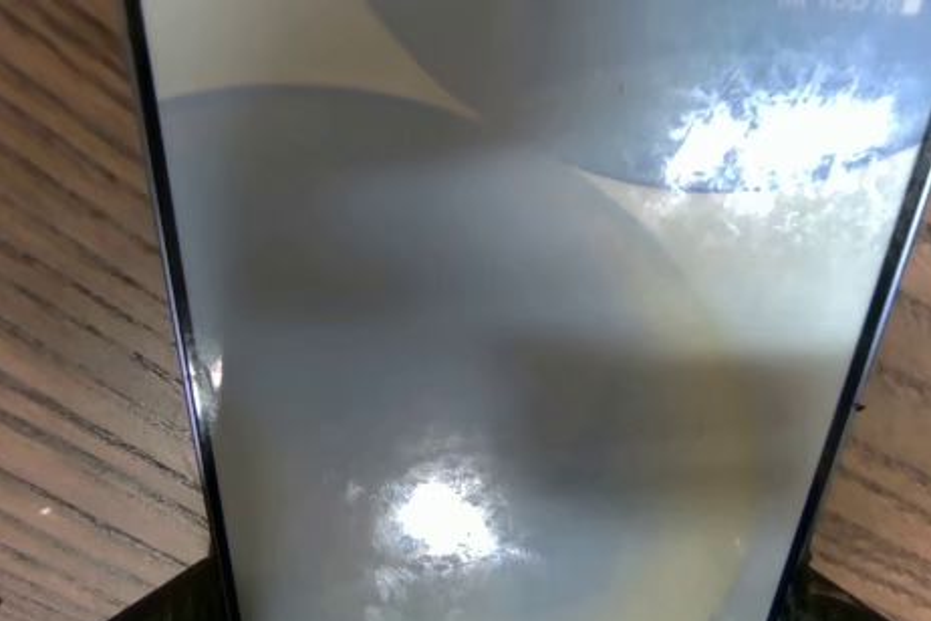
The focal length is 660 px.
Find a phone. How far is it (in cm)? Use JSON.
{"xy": [539, 214], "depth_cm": 6.8}
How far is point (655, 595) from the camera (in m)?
0.088
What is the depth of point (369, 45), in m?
0.062
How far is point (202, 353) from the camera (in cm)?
7.5
